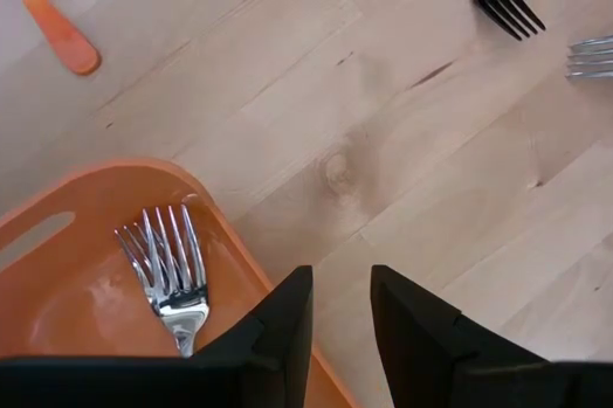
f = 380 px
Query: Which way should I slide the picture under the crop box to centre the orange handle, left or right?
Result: Right
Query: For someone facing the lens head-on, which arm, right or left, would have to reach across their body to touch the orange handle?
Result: Left
